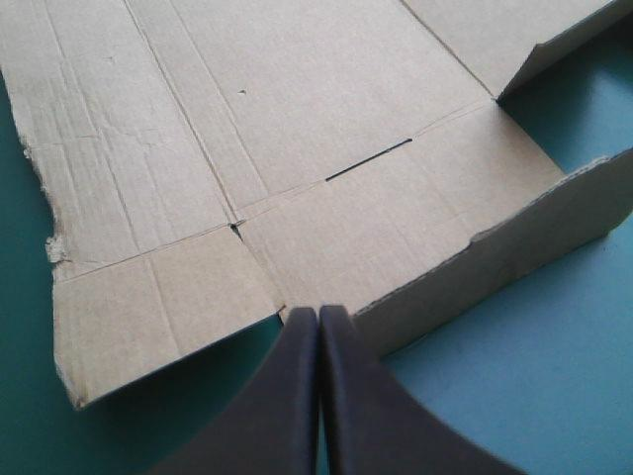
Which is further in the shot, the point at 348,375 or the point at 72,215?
the point at 72,215

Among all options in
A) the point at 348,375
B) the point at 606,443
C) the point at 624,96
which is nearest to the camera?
the point at 348,375

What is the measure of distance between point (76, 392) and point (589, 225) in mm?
242

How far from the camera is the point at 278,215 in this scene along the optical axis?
0.281 metres

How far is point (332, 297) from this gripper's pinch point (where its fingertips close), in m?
0.135

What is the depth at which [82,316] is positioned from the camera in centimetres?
24.1

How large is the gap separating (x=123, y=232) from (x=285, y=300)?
101mm

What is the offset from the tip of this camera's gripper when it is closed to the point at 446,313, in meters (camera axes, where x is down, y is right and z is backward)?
(0.016, 0.061, -0.111)

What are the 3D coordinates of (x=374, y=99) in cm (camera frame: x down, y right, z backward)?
(-7.4, 4.0, -31.6)

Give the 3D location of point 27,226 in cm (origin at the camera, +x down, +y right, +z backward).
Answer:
(0.8, -16.9, -29.2)

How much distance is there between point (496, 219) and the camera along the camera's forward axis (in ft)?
0.873

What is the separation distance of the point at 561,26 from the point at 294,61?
18.0 centimetres

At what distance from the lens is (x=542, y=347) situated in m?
0.232

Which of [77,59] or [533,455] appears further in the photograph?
[77,59]

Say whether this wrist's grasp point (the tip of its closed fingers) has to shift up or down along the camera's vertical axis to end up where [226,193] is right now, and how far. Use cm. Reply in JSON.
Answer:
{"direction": "up", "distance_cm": 4.3}

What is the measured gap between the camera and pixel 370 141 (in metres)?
0.300

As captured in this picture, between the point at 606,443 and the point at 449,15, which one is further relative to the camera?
the point at 449,15

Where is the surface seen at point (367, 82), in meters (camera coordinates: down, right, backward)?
(-0.086, 0.036, -0.324)

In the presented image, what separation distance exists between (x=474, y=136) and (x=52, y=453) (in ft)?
0.908

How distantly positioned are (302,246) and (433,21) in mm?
192

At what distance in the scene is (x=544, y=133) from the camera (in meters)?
0.290

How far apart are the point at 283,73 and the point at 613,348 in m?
0.249

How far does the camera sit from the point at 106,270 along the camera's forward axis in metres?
0.261

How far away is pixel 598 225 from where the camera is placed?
23.4cm

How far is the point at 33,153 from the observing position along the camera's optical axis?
307mm

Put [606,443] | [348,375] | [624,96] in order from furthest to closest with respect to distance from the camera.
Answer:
[624,96]
[606,443]
[348,375]

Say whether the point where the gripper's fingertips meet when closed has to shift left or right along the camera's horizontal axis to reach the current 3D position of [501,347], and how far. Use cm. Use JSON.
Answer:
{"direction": "right", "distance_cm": 8.8}
